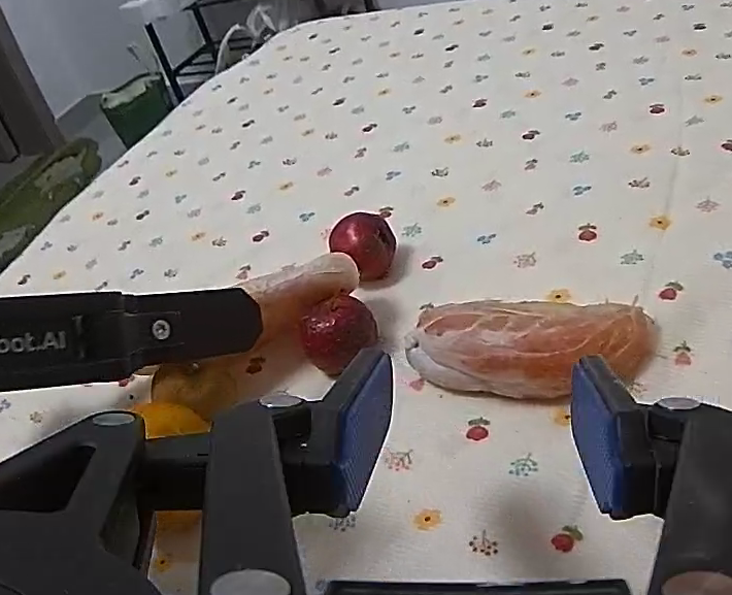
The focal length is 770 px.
the spot at (411, 445) range from camera: 0.22 m
closest between the spot at (308, 369) and the spot at (450, 146): the spot at (308, 369)
the spot at (42, 320) depth (from camera): 0.16 m
measured depth of the spot at (237, 145): 0.41 m
Distance (the spot at (60, 330), the spot at (237, 145)): 0.27 m
point-to-point distance the spot at (411, 445)–the spot at (450, 146): 0.16 m
